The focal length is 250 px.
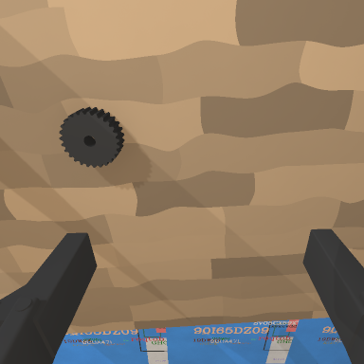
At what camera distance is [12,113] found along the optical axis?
206 millimetres

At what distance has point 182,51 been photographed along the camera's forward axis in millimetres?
178

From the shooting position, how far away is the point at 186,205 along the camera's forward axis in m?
0.239

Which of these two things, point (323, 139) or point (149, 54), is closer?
point (149, 54)

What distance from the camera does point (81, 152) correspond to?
201 mm

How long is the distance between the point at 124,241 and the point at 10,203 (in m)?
0.109

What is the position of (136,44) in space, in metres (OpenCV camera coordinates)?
(-0.031, -0.095, 0.178)

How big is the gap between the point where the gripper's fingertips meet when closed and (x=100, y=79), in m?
0.143

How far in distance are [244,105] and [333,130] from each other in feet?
0.253

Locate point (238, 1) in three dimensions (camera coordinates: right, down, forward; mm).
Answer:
(37, -117, 162)

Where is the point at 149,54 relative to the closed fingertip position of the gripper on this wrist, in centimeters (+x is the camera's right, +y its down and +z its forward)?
(-3.1, -12.2, 5.7)

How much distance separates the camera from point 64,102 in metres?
0.199

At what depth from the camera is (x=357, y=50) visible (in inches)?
6.70

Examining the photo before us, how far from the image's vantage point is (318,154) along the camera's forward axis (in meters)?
0.208

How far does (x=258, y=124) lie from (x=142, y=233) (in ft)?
0.496

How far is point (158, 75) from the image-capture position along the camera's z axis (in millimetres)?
186

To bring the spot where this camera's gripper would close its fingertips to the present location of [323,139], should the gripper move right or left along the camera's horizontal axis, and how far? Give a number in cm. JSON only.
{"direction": "right", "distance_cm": 10.9}

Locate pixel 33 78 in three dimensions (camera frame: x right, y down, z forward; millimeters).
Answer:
(-106, -75, 193)

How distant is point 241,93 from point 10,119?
180 mm

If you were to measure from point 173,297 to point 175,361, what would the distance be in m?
0.139

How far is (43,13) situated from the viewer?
0.567 feet

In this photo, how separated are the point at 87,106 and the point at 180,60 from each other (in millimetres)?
79
